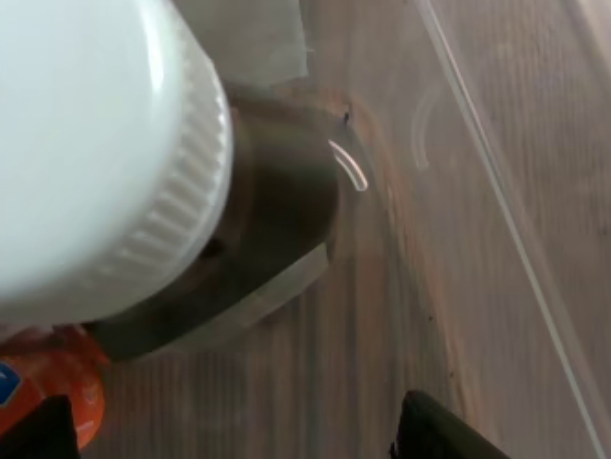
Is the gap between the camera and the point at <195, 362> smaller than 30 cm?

yes

